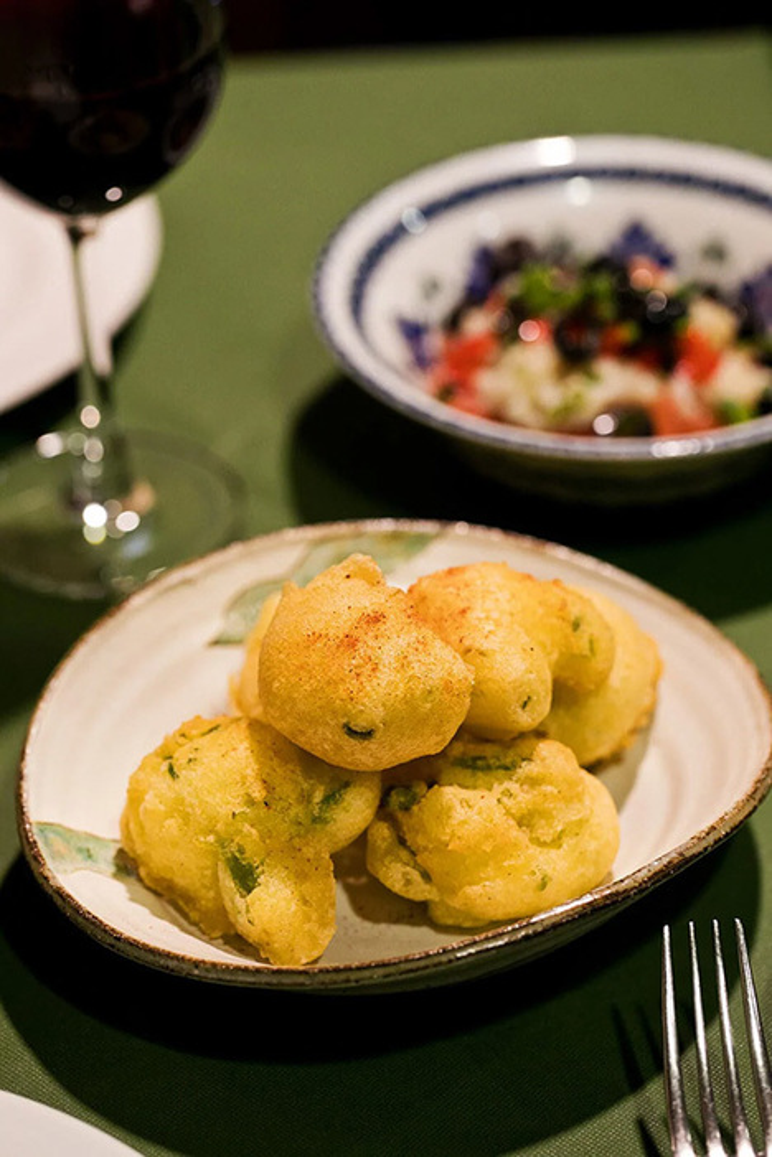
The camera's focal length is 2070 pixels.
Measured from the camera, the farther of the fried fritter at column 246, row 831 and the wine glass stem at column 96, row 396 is the wine glass stem.
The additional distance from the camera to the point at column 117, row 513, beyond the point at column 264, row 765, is 18 cm.
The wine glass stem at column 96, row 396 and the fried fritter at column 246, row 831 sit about 21 cm from each other.
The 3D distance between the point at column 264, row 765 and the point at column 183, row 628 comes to 8 cm.
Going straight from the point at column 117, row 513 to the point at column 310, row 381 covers 9 cm.
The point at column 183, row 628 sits 54 cm from the camera.
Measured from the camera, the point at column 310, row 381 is 70 cm away.
